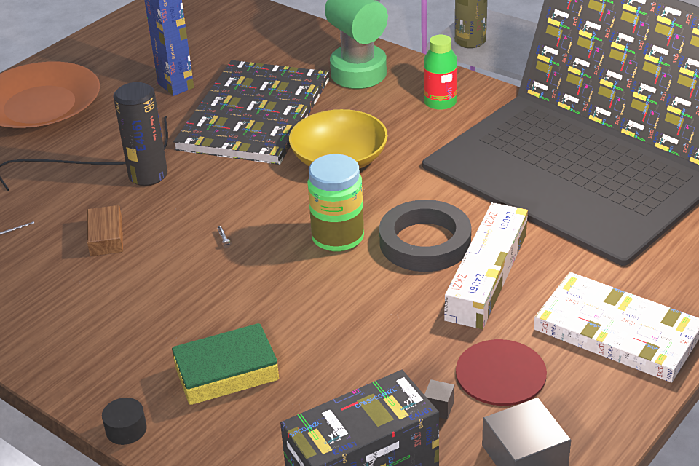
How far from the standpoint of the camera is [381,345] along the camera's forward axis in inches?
53.89

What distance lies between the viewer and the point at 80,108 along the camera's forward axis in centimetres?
175.5

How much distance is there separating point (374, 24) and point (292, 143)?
0.800 feet

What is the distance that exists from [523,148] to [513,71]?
743mm

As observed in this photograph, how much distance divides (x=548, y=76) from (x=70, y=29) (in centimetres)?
197.9

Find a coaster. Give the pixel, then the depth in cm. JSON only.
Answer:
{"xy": [501, 372], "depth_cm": 132.2}

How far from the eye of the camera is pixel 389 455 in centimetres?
117.6

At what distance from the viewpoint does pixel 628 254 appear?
145.7 cm

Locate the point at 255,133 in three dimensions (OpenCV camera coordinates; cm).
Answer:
(-13.0, -13.8, 169.2)

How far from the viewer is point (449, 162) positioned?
1.623 metres

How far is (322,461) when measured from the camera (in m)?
1.135

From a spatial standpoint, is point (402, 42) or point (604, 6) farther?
point (402, 42)

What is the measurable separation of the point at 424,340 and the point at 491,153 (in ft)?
1.193

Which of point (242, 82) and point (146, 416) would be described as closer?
point (146, 416)

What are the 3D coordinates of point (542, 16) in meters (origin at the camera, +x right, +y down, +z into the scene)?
(0.269, -0.302, 1.700)

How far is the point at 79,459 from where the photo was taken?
6.956 feet

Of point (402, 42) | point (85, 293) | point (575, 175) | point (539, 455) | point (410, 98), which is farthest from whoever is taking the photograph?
point (402, 42)

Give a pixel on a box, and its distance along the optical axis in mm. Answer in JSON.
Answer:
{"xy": [486, 266], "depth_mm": 1407}

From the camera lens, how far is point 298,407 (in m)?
1.299
